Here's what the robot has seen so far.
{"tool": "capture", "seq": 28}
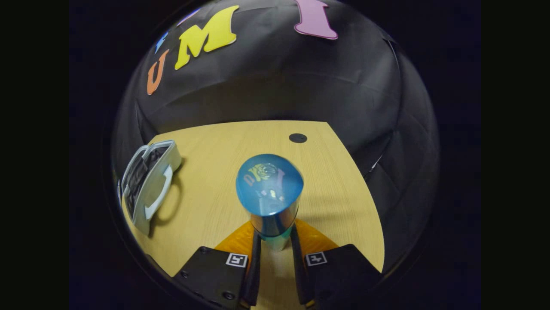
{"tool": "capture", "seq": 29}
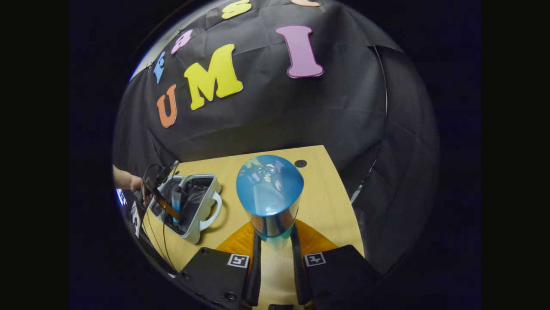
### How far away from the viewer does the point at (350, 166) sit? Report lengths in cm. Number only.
87.5

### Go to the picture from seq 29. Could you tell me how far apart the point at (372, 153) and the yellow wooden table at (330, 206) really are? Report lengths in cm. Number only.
66.4

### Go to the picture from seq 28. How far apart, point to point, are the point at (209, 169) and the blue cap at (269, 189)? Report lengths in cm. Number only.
31.8

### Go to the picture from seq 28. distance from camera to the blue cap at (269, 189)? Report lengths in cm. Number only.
7.1

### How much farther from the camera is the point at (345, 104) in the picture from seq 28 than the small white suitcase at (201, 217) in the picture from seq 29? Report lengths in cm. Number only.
9.9

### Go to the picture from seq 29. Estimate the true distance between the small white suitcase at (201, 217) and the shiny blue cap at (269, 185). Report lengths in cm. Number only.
46.4

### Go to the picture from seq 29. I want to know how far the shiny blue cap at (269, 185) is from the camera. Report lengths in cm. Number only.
7.1

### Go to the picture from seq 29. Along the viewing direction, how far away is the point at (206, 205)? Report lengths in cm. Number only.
46.3

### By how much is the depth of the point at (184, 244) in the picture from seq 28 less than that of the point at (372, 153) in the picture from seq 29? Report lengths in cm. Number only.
60.3

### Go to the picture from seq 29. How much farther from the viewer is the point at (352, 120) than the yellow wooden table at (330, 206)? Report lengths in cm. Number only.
22.5

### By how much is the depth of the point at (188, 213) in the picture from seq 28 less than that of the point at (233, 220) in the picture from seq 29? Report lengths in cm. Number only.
20.4

